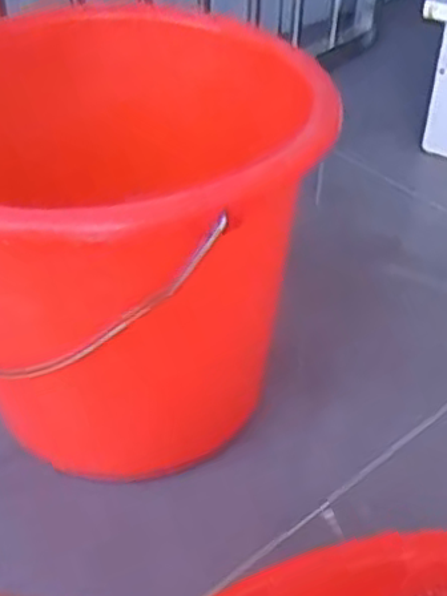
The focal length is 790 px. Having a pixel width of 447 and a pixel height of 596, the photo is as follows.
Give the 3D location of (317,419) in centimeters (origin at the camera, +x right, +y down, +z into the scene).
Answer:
(8.8, 11.4, 72.7)

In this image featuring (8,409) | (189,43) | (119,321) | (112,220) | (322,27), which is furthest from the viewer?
(322,27)

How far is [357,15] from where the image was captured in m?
1.451

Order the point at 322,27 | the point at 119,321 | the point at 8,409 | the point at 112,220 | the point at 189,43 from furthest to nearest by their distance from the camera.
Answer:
the point at 322,27
the point at 189,43
the point at 8,409
the point at 119,321
the point at 112,220

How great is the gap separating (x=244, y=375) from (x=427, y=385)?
226 millimetres

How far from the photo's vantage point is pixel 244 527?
0.702 meters

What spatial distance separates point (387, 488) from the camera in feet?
2.317

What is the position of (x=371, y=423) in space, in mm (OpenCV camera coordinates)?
(141, 120, 736)

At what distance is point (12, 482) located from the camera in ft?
2.315

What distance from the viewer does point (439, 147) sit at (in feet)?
3.865

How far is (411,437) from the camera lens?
2.423 feet

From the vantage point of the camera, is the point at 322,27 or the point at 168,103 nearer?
the point at 168,103

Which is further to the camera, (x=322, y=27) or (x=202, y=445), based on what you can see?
(x=322, y=27)

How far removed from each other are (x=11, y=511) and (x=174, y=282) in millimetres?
307

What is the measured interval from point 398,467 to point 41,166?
472 millimetres

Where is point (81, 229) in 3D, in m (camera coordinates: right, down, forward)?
(-0.083, -0.038, 0.483)

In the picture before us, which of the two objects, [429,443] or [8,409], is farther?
[429,443]

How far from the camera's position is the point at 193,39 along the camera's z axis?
2.363 feet

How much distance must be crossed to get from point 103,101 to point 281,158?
0.300m

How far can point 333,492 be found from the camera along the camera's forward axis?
69.9 centimetres

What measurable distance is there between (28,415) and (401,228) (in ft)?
2.046

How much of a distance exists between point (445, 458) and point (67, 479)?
35.3 cm

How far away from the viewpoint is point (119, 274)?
0.511 metres
